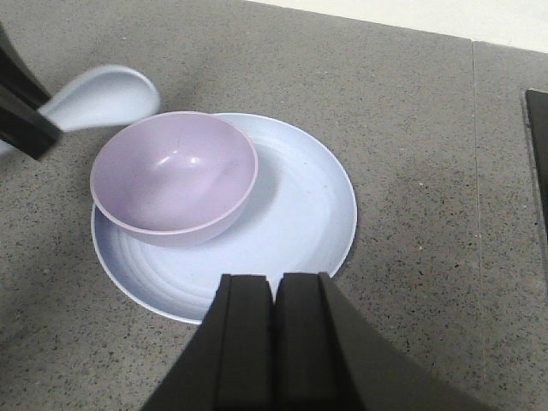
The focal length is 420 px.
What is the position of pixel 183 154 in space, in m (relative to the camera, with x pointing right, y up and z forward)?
(-0.085, 0.036, 0.400)

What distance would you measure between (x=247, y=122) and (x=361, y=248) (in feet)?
0.56

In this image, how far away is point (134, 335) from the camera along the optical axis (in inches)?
12.57

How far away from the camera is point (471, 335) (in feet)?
1.08

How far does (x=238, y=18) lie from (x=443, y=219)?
1.343 feet

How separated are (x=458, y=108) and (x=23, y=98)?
0.45 metres

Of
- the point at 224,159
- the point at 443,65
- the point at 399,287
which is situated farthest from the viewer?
the point at 443,65

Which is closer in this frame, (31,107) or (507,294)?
(31,107)

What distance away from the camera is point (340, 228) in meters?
0.36

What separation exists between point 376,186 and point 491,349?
0.559 ft

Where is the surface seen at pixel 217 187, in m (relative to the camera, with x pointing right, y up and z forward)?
(-0.053, 0.005, 0.393)

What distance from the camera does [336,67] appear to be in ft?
1.79

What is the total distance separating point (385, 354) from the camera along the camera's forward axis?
77mm

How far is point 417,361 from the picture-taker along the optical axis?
0.32 metres

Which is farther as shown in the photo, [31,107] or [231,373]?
[31,107]

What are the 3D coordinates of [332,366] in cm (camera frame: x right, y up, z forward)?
(1.1, -3.3, 8.1)

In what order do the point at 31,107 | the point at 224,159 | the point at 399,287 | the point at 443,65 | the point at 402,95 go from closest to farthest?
the point at 31,107 < the point at 399,287 < the point at 224,159 < the point at 402,95 < the point at 443,65

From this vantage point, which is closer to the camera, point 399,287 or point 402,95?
point 399,287

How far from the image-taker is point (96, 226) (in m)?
0.34

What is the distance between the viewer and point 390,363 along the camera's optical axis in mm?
74

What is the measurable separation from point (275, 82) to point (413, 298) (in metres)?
0.30

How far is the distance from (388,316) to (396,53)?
376 mm

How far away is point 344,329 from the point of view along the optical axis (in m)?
0.09
